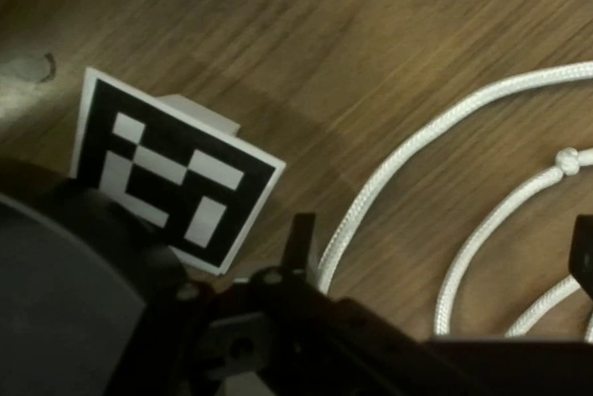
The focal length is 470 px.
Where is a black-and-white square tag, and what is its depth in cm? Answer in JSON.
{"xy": [160, 154], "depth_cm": 16.0}
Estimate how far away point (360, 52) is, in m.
0.179
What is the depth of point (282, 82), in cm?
18.0
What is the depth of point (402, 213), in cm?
19.7
